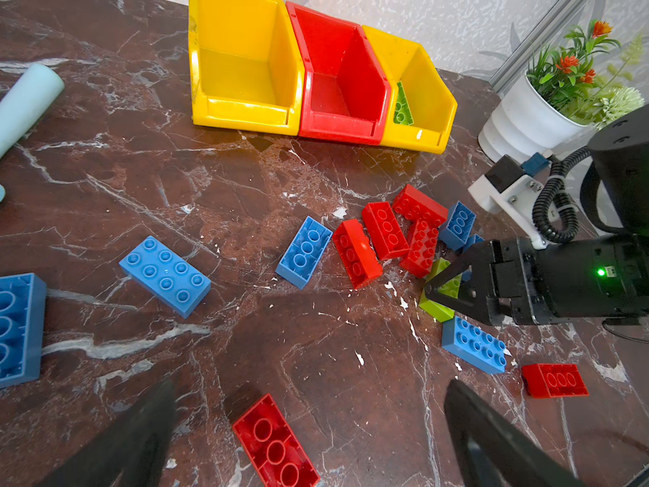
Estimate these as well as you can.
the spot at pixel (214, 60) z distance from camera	37.1 cm.
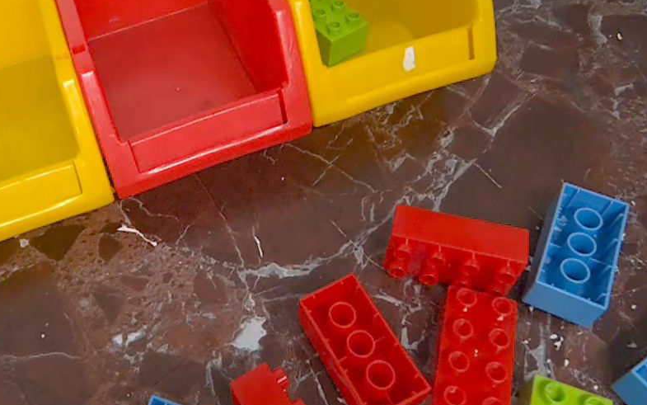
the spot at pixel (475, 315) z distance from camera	28.5 cm.
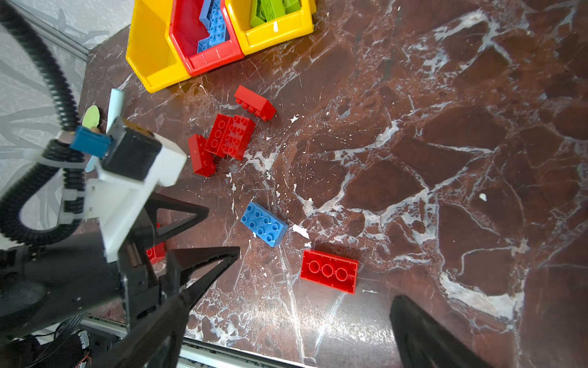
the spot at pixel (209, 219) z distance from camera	35.2 cm.
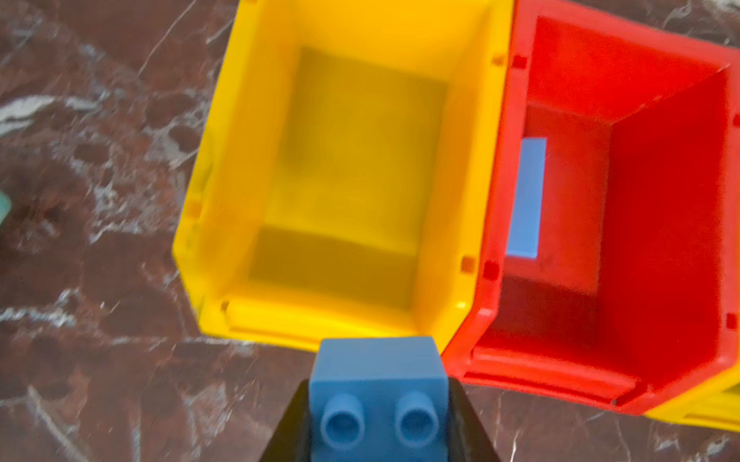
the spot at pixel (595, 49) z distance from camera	16.7 cm.
